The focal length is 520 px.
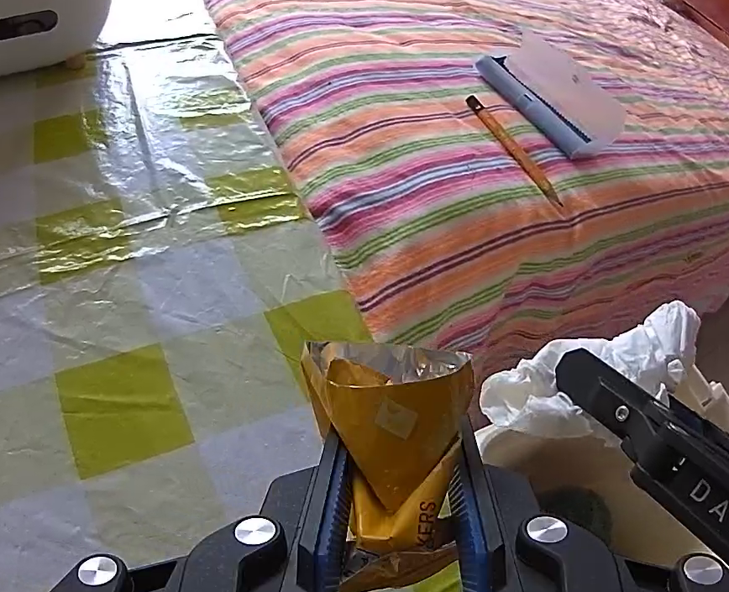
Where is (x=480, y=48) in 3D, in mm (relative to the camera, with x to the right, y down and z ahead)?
(132, -290, 545)

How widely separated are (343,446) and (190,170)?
10.73 inches

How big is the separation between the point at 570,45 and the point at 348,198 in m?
0.564

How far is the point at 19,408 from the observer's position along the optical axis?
19.9cm

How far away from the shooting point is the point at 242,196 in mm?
315

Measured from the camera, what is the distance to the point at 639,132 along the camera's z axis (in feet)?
1.776

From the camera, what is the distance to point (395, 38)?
0.513 meters

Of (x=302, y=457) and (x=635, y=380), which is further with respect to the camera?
(x=302, y=457)

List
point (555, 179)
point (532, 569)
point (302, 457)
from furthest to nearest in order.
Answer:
1. point (555, 179)
2. point (302, 457)
3. point (532, 569)

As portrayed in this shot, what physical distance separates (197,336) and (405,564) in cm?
18.3

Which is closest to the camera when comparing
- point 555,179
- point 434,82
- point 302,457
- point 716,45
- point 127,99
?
point 302,457

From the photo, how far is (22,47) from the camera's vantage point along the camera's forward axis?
31.8 cm

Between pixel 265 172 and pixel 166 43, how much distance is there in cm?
21.7

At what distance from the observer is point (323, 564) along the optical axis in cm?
7.1

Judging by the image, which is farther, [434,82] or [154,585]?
[434,82]

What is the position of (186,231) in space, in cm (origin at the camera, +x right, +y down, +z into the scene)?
(-10.3, -3.8, 28.7)

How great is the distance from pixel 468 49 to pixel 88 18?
40.0cm

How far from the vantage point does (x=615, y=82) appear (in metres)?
0.626

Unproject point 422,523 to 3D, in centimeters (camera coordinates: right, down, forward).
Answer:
(1.0, 4.1, 8.6)

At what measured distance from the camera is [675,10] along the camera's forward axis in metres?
1.599

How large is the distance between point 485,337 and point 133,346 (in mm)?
251

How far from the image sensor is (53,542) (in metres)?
0.168

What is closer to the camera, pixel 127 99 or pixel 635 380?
pixel 635 380
